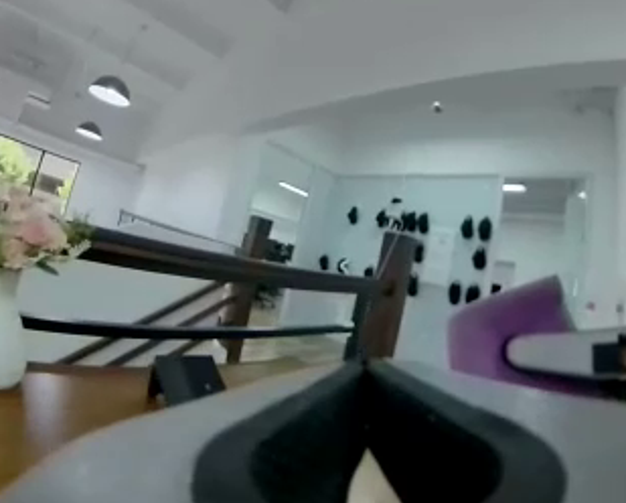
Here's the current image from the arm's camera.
depth of the point at (90, 53) (feet): 12.8
the point at (592, 242) / the point at (389, 222) distance (feet): 8.6
camera-to-point at (82, 153) distance (feet): 16.1
